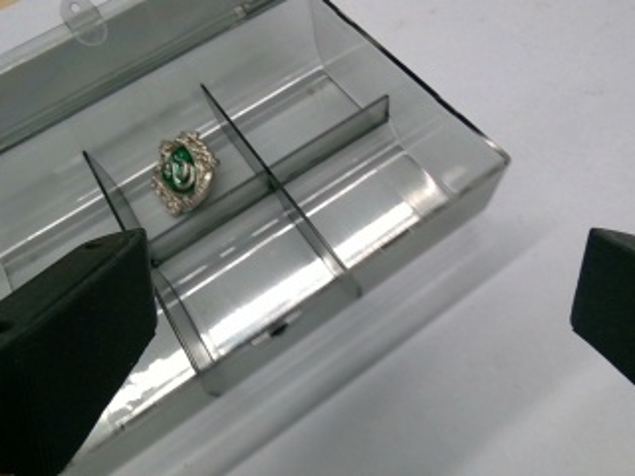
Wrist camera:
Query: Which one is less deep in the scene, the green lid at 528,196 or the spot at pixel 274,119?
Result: Not visible
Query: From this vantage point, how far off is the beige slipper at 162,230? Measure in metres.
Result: Not found
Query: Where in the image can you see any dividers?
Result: 272,183
